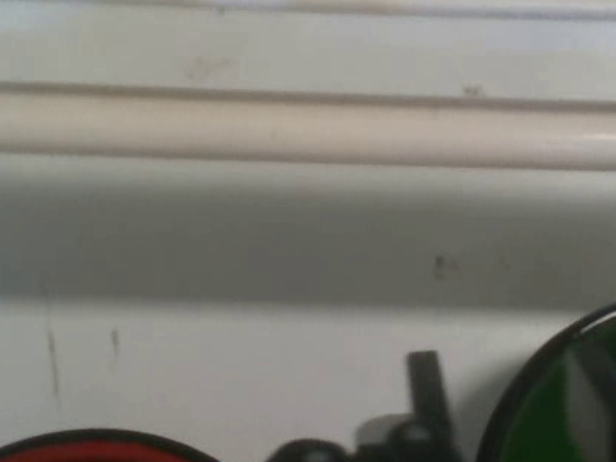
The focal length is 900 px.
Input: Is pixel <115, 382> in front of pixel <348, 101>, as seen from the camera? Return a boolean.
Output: False
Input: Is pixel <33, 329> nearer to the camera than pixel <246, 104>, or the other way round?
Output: Looks like pixel <246, 104>.
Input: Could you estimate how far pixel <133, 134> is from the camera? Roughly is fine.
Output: Looks like 25 cm.
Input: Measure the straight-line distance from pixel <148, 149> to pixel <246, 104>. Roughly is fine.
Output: Roughly 3 cm.
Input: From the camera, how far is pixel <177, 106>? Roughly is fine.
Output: Roughly 25 cm.
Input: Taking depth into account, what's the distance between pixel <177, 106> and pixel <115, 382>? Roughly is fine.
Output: Around 14 cm, point to point.
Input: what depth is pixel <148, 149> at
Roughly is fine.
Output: It's roughly 25 cm from the lens.
